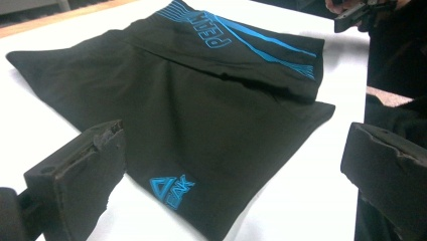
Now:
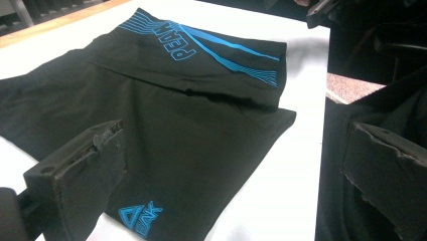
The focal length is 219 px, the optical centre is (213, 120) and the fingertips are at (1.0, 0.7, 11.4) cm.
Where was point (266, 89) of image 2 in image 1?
[303, 81]
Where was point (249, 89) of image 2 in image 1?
[286, 79]
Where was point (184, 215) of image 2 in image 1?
[216, 192]
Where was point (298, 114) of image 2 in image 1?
[337, 108]
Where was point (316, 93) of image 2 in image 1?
[356, 90]
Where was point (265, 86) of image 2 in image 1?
[302, 78]
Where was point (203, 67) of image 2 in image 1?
[238, 56]
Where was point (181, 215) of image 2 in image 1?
[214, 192]
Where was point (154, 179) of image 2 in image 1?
[186, 155]
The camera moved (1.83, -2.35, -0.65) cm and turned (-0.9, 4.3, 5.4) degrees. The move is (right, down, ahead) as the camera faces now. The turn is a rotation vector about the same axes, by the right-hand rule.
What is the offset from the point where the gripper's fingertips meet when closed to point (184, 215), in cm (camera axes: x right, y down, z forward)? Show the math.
Same point in image 1: (216, 192)
Lens distortion: small
With the camera's turn undone = (216, 192) rotated by (0.9, -4.3, -5.4) degrees = (206, 188)
Shift in y = 188 - 215 = -27 px
Pixels from centre = 188 - 120 = 68 px
Depth = (focal length * move down - pixels from centre * move ahead) / shift = (219 * (-2.35) - 68 * (-0.65)) / (-27) = (-514.65 - (-44.2)) / (-27) = -470.45 / (-27) = 17.4 cm
Right of the camera = (x - centre x) * depth / focal length = (184 - 213) * 17.4 / 219 = -2.3 cm
Down from the camera = (y - centre y) * depth / focal length = (215 - 120) * 17.4 / 219 = 7.5 cm
Offset = (right, down, depth) - fingertips = (-2.3, 7.5, 17.4) - (1.0, 0.7, 11.4) = (-3.3, 6.8, 6.0) cm
Between the fingers? no
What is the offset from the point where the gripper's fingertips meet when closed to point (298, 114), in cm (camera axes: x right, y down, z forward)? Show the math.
Same point in image 1: (337, 108)
Lens distortion: small, but the point shifts too little to triangulate reliably
Estimated depth ≈ 28.8 cm
Right of the camera = (x - centre x) * depth / focal length = (298 - 213) * 28.8 / 219 = 11.2 cm
Down from the camera = (y - centre y) * depth / focal length = (114 - 120) * 28.8 / 219 = -0.8 cm
Offset = (right, down, depth) - fingertips = (11.2, -0.8, 28.8) - (1.0, 0.7, 11.4) = (10.2, -1.5, 17.4) cm
Between the fingers? no
